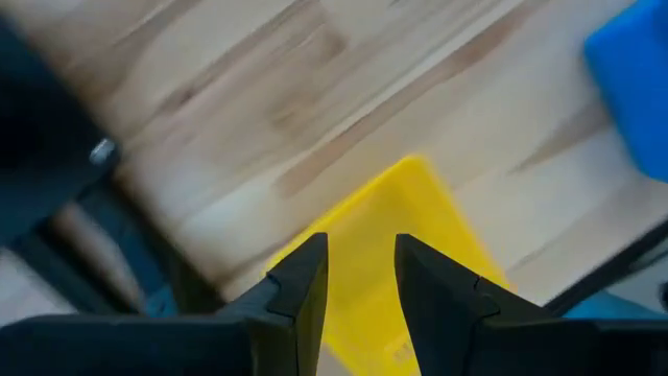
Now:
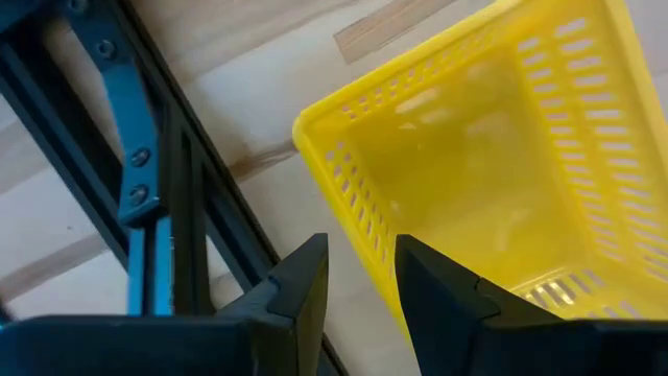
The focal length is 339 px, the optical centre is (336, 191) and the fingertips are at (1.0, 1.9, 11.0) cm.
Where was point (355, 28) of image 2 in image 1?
[286, 176]
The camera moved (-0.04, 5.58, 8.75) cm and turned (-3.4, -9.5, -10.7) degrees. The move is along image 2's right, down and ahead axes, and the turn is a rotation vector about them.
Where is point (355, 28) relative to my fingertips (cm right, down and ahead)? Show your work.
Same point in image 1: (286, 176)
Lens distortion: small
Without the rotation = (286, 176) rotated by (3.4, 9.5, 10.7) degrees = (348, 152)
Shift in y = 152 - 28 = 124 px
Pixels from centre = 152 - 191 = -39 px
Depth = (focal length * move down - pixels from centre * move ahead) / shift = (339 * 5.58 - (-39) * 8.75) / 124 = (1891.62 - (-341.25)) / 124 = 2232.87 / 124 = 18.0 cm
Right of the camera = (x - centre x) * depth / focal length = (355 - 336) * 18.0 / 339 = 1.0 cm
Down from the camera = (y - centre y) * depth / focal length = (28 - 191) * 18.0 / 339 = -8.7 cm
Offset = (right, down, depth) - fingertips = (1.0, -8.7, 18.0) - (1.0, 1.9, 11.0) = (0.0, -10.6, 7.0) cm
Between the fingers? no
